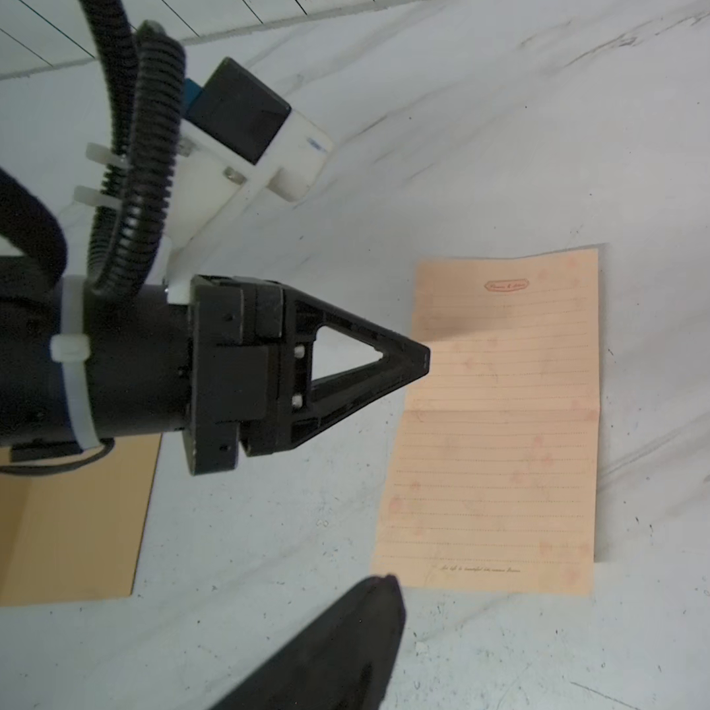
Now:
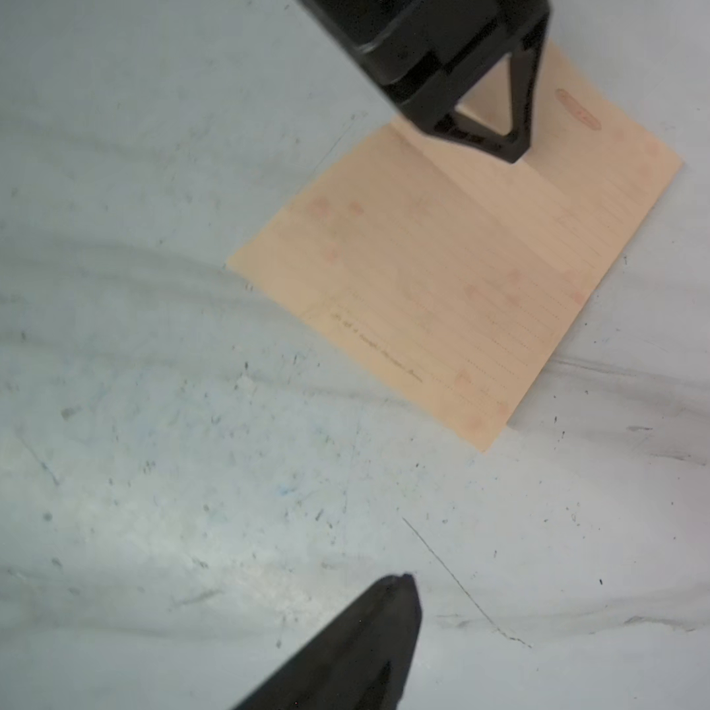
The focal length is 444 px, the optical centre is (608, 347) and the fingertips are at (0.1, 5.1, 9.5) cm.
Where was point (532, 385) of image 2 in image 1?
[596, 512]
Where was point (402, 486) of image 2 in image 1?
[556, 656]
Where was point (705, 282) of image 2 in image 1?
[689, 307]
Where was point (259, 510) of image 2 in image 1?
out of view
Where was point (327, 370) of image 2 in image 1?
[461, 602]
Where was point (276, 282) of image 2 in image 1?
[400, 572]
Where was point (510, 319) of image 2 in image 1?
[552, 474]
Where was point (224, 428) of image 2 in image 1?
[425, 688]
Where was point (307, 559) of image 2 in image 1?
out of view
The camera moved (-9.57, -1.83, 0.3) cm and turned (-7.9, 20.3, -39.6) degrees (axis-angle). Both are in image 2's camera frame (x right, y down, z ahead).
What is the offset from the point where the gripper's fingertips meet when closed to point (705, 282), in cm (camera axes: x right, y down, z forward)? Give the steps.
In image 1: (689, 307)
Lens distortion: small
Corrected for the turn = (689, 307) rotated by (7.9, -20.3, 39.6) degrees = (570, 258)
Parallax in x = 570 - 705 = -135 px
Pixels from centre = 570 - 608 = -38 px
Depth = (focal length * move right - pixels from centre * move ahead) / parallax = (444 * (-9.57) - (-38) * 0.3) / (-135) = (-4249.08 - (-11.4)) / (-135) = -4237.68 / (-135) = 31.4 cm
Right of the camera ~ 6.9 cm
Down from the camera ~ -4.3 cm
From the fingertips = (right, down, depth) - fingertips = (6.9, -4.3, 31.4) - (0.1, 5.1, 9.5) = (6.8, -9.4, 21.9) cm
Would the fingertips close on that exact spot? no
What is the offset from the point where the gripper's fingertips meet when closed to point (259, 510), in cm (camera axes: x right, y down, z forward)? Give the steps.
In image 1: out of view, so can't triangulate
Depth by eye ~ 20.8 cm
Right of the camera ~ -16.4 cm
Down from the camera ~ 7.1 cm
From the fingertips = (right, down, depth) - fingertips = (-16.4, 7.1, 20.8) - (0.1, 5.1, 9.5) = (-16.5, 2.0, 11.3) cm
Would the fingertips close on that exact spot? no
